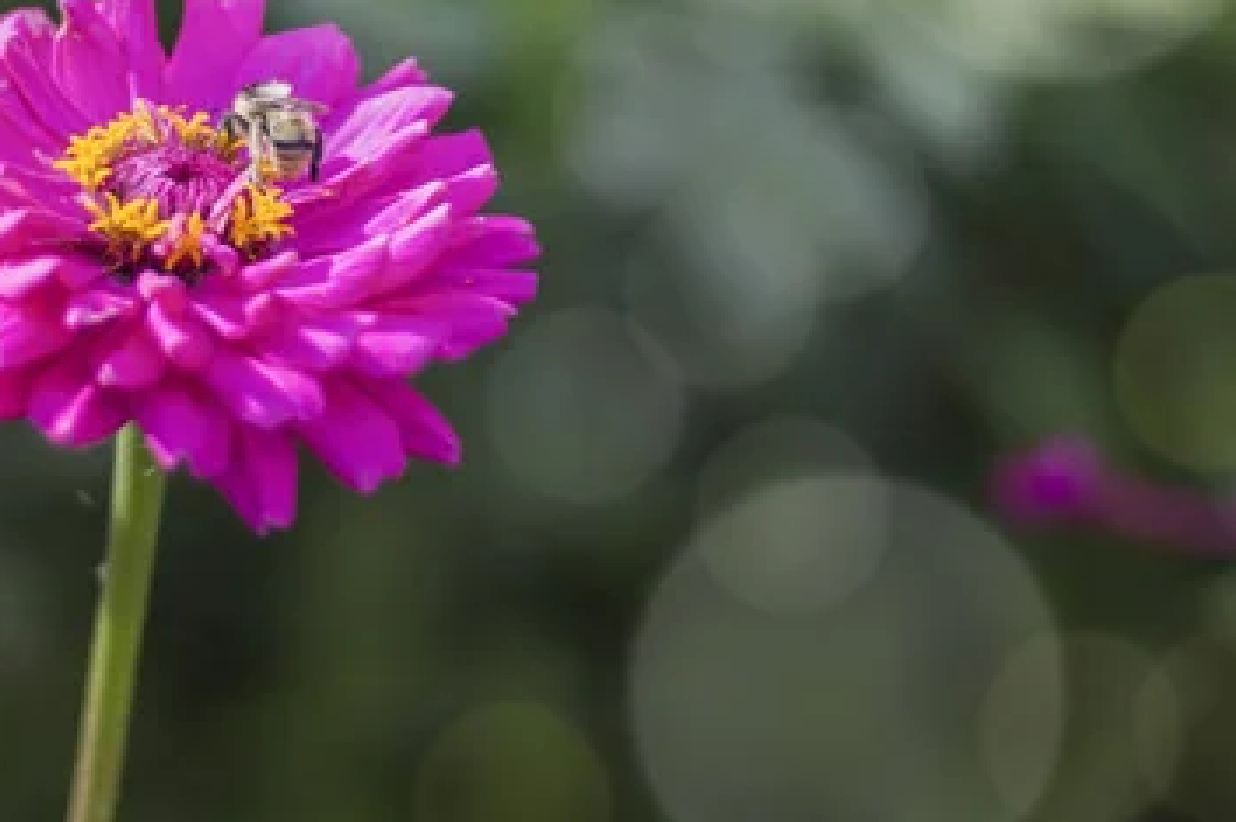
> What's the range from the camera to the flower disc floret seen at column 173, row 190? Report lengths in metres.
0.332m
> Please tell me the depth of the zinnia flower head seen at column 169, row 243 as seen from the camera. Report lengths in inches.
12.8in
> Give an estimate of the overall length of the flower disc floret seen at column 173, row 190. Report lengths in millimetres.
24mm
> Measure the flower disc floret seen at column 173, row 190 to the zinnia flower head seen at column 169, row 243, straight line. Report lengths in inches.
0.4in
